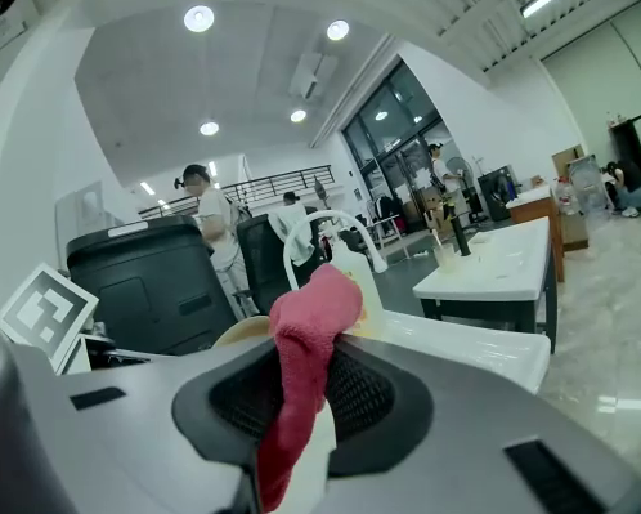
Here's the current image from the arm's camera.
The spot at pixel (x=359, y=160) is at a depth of 6.15 metres.
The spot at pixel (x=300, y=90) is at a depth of 4.37 metres.
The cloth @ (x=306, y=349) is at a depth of 0.09 metres.
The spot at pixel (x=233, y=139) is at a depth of 5.13 metres.
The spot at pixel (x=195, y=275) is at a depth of 0.65 metres.
